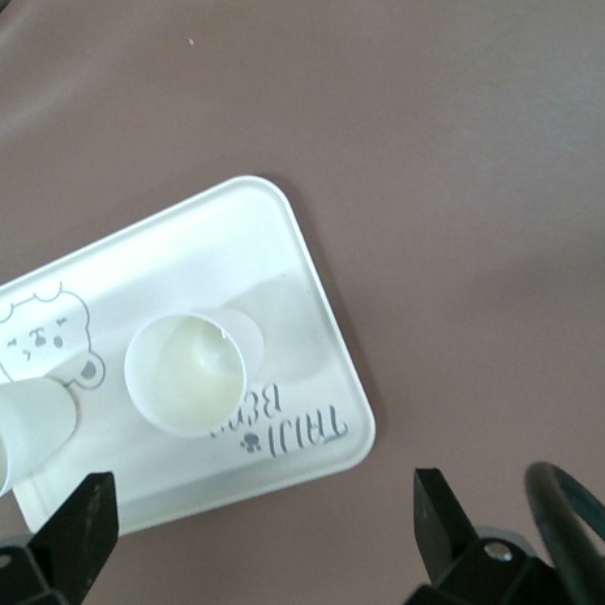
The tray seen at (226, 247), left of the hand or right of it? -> Going by the photo, left.
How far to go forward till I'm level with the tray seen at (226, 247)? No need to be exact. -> 8 in in the pointing direction.
